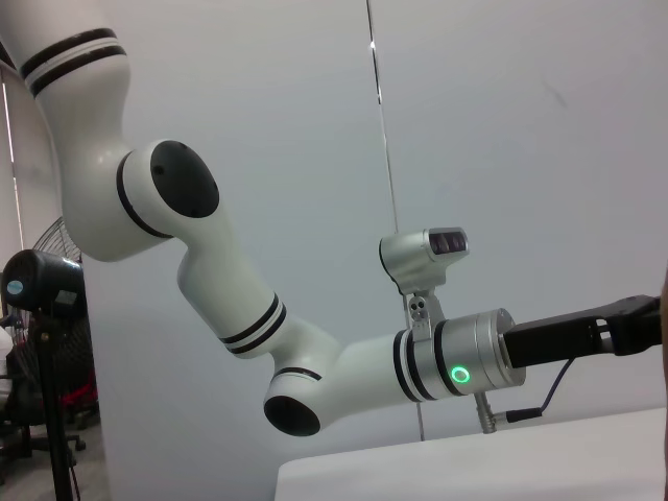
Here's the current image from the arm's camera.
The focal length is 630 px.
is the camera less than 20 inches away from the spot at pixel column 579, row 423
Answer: No.
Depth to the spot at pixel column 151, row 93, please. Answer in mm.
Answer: Approx. 886 millimetres.
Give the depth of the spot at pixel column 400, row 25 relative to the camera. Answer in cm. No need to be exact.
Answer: Approx. 89 centimetres.
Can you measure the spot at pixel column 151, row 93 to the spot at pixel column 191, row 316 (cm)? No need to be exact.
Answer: Approx. 32 centimetres.
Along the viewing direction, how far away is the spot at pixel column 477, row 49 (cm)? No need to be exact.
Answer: Approx. 89 centimetres.
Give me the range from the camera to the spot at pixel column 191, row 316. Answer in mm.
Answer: Approx. 883 millimetres.
